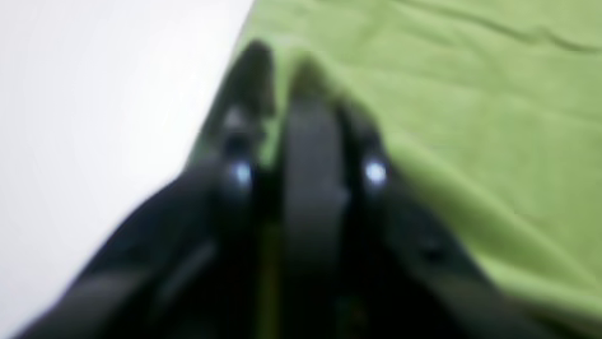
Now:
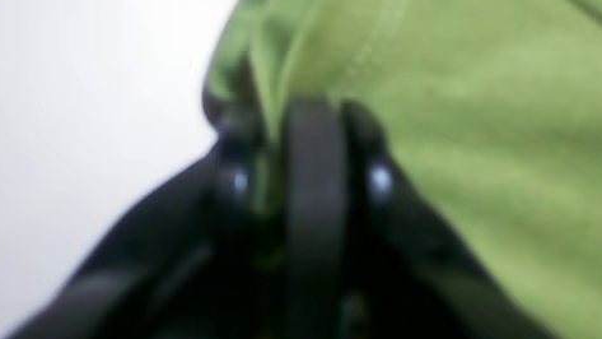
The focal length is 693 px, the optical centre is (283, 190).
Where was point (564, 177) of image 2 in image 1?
hidden
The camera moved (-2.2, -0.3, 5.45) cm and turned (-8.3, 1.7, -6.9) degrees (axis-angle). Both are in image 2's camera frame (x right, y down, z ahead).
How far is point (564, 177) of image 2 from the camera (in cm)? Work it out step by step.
Match in image 1: hidden, so can't triangulate
Depth by eye ≈ 14.0 cm
